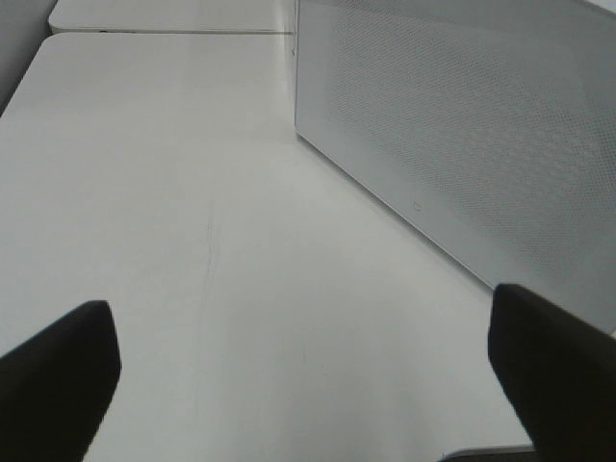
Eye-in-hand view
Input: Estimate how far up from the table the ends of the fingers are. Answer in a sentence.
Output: To bring its tips level with the table, the hand must descend 25.3 centimetres.
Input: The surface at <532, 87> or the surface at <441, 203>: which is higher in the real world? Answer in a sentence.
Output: Of the surface at <532, 87> and the surface at <441, 203>, the surface at <532, 87> is higher.
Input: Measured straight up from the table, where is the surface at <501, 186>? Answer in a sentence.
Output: The surface at <501, 186> is 11.4 centimetres above the table.
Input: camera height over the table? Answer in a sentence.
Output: The camera is 36.5 centimetres above the table.
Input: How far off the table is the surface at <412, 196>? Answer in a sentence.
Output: The surface at <412, 196> is 4.3 centimetres above the table.
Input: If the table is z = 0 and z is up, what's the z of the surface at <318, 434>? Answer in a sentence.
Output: The surface at <318, 434> is 0.0 centimetres above the table.
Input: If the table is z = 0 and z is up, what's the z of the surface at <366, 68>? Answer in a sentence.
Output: The surface at <366, 68> is 13.9 centimetres above the table.
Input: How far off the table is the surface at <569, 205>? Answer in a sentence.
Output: Measured up from the table, the surface at <569, 205> is at 13.4 centimetres.
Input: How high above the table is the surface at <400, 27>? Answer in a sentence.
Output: The surface at <400, 27> is 18.6 centimetres above the table.
